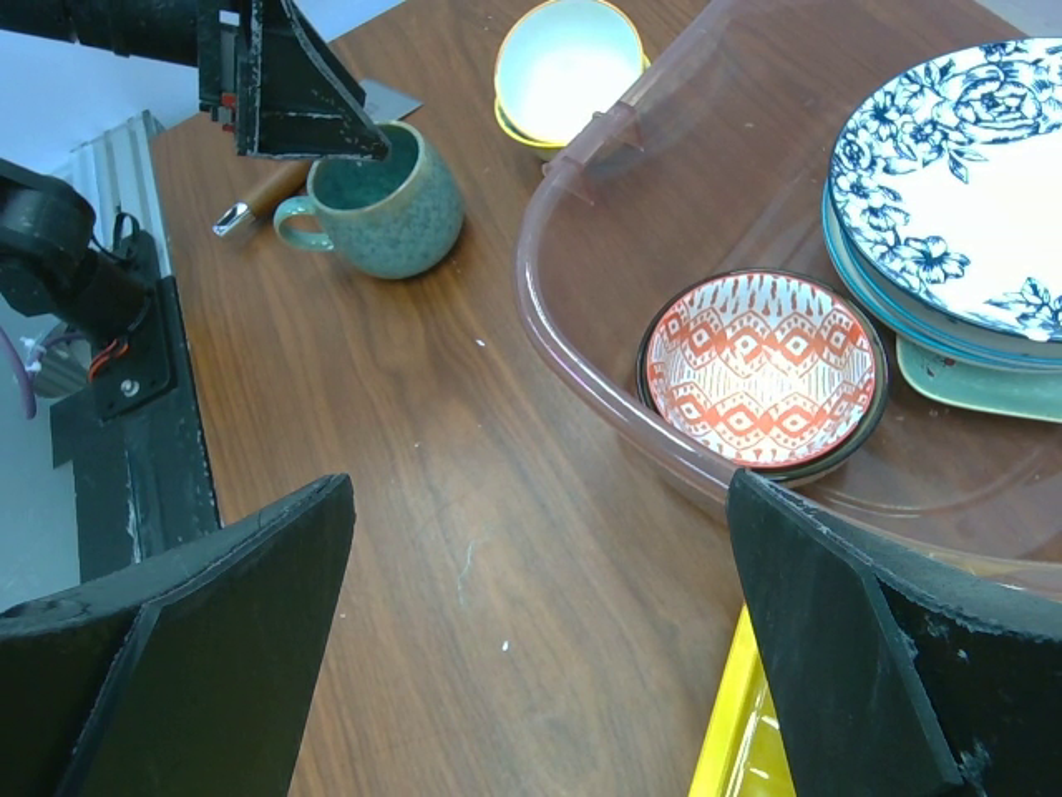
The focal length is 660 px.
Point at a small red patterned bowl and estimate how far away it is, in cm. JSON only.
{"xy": [760, 364], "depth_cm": 39.4}
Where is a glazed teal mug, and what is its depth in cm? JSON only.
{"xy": [389, 215], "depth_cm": 45.5}
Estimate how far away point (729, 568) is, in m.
0.373
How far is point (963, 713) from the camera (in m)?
0.066
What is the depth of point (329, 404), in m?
0.492
